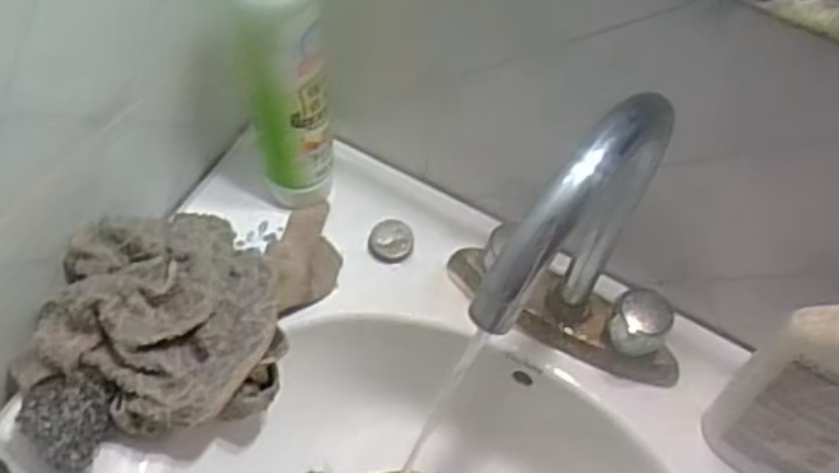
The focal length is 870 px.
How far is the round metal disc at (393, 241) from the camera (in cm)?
68.5
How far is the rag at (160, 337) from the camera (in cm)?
59.6
